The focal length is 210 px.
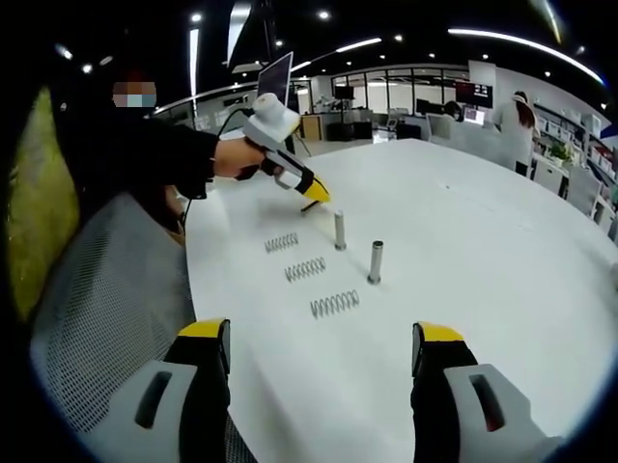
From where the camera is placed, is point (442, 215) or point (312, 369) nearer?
point (312, 369)

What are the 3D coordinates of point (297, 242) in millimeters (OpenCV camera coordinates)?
(-30, 10, 319)

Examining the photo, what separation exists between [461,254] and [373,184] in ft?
0.92

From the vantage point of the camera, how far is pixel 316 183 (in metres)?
0.32

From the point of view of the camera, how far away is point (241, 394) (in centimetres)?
13.8

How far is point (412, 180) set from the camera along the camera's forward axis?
0.48 metres

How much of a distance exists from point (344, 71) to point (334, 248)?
657.1 centimetres

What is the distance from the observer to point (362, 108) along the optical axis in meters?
4.58

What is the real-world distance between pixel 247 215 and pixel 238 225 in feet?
0.12

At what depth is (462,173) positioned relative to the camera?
1.752 ft

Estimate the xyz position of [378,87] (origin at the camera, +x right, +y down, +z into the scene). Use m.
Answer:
(1.765, -4.317, 4.598)

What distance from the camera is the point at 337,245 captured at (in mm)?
295

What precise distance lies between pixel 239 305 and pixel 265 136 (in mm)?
230

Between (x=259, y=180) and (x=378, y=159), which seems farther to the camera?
(x=378, y=159)

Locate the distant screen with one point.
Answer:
[473, 94]

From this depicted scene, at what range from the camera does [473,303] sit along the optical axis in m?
0.18

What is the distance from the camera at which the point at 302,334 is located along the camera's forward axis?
193 mm

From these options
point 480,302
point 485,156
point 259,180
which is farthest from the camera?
point 485,156
